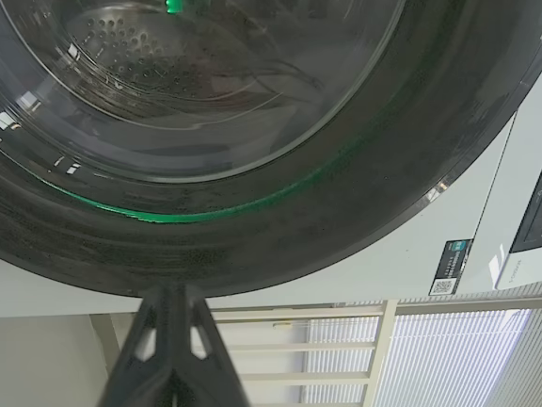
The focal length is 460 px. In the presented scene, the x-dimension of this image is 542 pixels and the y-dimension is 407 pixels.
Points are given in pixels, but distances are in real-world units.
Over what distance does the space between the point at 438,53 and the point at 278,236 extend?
17.4 centimetres

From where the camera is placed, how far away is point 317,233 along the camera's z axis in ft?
1.264

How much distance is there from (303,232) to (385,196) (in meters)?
0.068

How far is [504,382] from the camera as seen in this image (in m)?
2.044

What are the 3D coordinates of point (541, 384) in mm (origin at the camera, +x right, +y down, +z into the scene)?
(1145, 776, 2059)

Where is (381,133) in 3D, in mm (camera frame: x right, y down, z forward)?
(82, -52, 371)

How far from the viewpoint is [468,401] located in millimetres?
2109

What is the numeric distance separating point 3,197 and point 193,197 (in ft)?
0.518

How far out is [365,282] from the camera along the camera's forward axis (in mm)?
417

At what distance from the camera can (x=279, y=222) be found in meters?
0.393

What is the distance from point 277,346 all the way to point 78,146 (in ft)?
5.378

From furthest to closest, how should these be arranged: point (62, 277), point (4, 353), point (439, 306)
point (439, 306), point (4, 353), point (62, 277)

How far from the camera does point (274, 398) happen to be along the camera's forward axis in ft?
6.684

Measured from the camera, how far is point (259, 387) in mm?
1982

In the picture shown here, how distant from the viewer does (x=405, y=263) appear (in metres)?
0.413

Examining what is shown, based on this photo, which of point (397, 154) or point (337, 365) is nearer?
point (397, 154)

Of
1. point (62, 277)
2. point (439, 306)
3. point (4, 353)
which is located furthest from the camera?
point (439, 306)

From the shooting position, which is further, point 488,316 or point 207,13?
point 488,316

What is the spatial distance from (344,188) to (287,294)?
0.114m

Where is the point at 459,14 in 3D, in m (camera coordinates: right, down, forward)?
(0.118, -0.119, 0.323)

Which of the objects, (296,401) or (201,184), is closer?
(201,184)

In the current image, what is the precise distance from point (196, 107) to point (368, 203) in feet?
0.528

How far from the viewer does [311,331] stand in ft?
6.152
